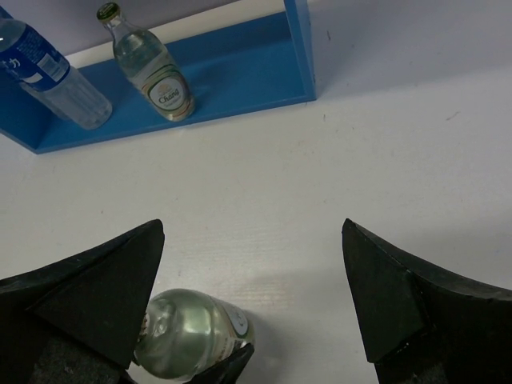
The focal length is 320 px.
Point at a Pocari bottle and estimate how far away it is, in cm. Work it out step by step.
Location: (29, 58)
Opposite edges: (31, 88), (62, 56)
Apparent size = sqrt((62 - 31)**2 + (88 - 56)**2) = 45 px
Real size ~ 6.3 cm
Distance = focal length * real size / apparent size = 320 * 6.3 / 45 = 44.8 cm
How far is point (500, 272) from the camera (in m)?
0.280
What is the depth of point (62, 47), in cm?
67.9
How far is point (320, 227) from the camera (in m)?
0.349
